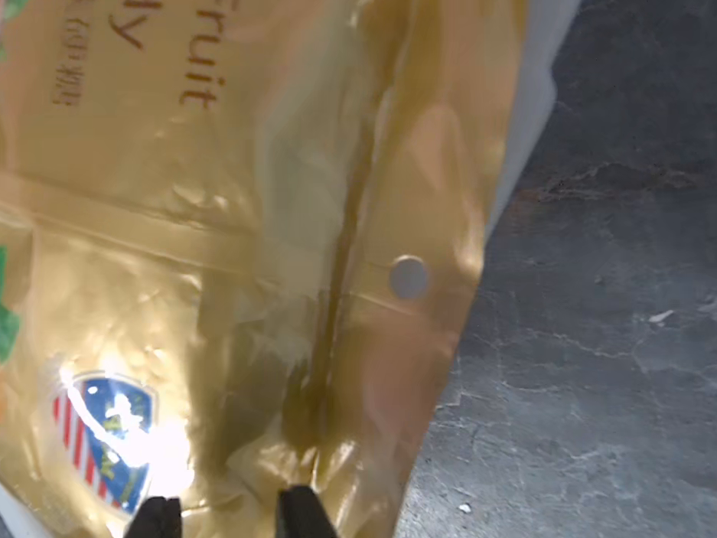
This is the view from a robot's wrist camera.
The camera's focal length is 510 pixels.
<question>Report the depth value at pixel (242, 501). Tell me briefly.</question>
<answer>11.0 cm.</answer>
<question>closest to cam between pixel (324, 448) and pixel (484, 408)? Answer in a sentence.</question>
<answer>Pixel (324, 448) is in front.</answer>
<question>How far is pixel (509, 357) from where the picture was taken? Tell me briefly.</question>
<answer>21.7 cm or so.</answer>
<question>distance camera pixel (673, 147)
Tell me briefly.</question>
<answer>Close to 19.8 cm.</answer>
<question>In this picture, how far from the camera is pixel (458, 372)? Answer in a sentence.</question>
<answer>It's 22.4 cm away.</answer>
<question>Pixel (458, 372) and pixel (509, 357): distance? Answer in a sentence.</question>
<answer>It's about 1.9 cm.</answer>
